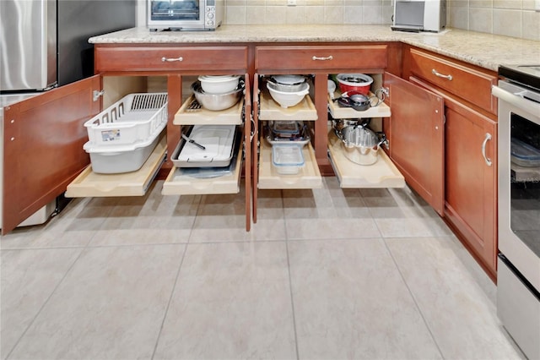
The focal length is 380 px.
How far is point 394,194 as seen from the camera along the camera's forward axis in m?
2.20

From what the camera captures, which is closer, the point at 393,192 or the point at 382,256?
the point at 382,256

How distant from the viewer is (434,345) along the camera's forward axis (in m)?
1.17

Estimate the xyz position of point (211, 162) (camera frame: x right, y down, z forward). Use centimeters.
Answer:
(-30, -9, 194)

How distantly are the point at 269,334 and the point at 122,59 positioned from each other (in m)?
1.57

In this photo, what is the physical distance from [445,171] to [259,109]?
96cm

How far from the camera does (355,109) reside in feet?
6.82

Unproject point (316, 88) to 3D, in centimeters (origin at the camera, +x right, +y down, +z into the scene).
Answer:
(27, -53, 221)

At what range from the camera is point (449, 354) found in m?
1.13

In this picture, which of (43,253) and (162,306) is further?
(43,253)

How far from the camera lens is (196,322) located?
127 cm

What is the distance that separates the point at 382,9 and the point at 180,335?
2.57m

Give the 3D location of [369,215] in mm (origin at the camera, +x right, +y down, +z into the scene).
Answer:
(524, 183, 1982)

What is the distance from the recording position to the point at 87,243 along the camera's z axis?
1.73 metres

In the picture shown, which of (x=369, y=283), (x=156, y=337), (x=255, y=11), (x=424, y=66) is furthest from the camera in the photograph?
(x=255, y=11)

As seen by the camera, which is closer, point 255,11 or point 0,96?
point 0,96

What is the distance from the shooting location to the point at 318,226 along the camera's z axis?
1.88 meters

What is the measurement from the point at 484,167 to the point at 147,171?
1.55 m

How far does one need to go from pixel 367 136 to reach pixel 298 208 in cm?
66

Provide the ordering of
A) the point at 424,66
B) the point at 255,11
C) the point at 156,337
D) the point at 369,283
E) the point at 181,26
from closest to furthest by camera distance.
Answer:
1. the point at 156,337
2. the point at 369,283
3. the point at 424,66
4. the point at 181,26
5. the point at 255,11

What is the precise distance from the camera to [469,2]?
7.48ft

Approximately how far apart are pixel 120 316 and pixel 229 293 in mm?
380

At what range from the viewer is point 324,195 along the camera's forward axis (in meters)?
2.20
